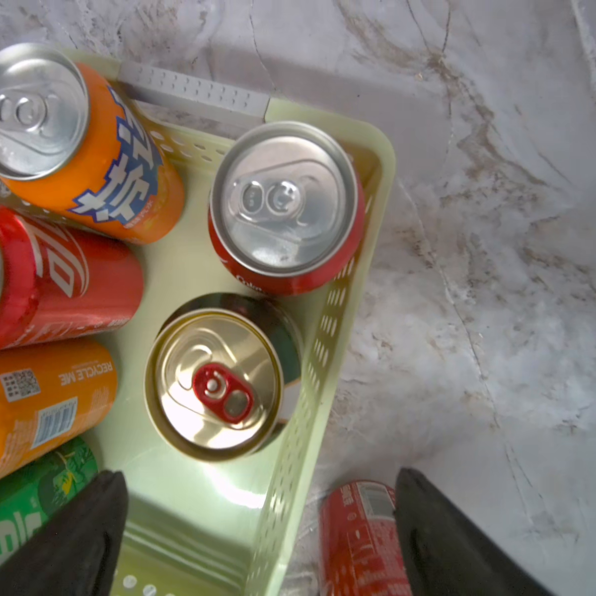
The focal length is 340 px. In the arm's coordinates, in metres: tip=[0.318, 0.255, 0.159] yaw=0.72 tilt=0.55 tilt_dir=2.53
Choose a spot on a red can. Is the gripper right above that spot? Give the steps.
Red can: at (1, 280)
Spot straight below the gripper: (275, 447)
Offset right in the picture ≈ -0.111 m
Offset up in the picture ≈ 0.059 m
Picture right, in the arm's axes = (cos(yaw), sin(yaw)) = (cos(0.72), sin(0.72)) = (0.752, 0.659)
Picture up, in the arm's axes = (-sin(yaw), cos(yaw)) = (-0.659, 0.752)
Move = offset right × picture right + offset up × picture up = -0.111 × (0.752, 0.659) + 0.059 × (-0.659, 0.752) = (-0.122, -0.029) m
Target = tip + move = (0.318, 0.255) + (-0.122, -0.029) = (0.196, 0.226) m
Distance to move = √((-0.122)² + (-0.029)²) = 0.125 m
Lined up (within 0.02 m)? 0.125 ≥ 0.02, so no
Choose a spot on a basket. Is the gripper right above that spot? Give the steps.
Basket: at (213, 516)
Spot straight below the gripper: (275, 447)
Offset right in the picture ≈ -0.057 m
Offset up in the picture ≈ -0.086 m
Picture right, in the arm's axes = (cos(yaw), sin(yaw)) = (cos(0.72), sin(0.72)) = (0.752, 0.659)
Picture up, in the arm's axes = (-sin(yaw), cos(yaw)) = (-0.659, 0.752)
Move = offset right × picture right + offset up × picture up = -0.057 × (0.752, 0.659) + (-0.086) × (-0.659, 0.752) = (0.014, -0.102) m
Target = tip + move = (0.318, 0.255) + (0.014, -0.102) = (0.332, 0.153) m
Distance to move = √(0.014² + (-0.102)²) = 0.103 m
Lined up (within 0.02 m)? 0.103 ≥ 0.02, so no
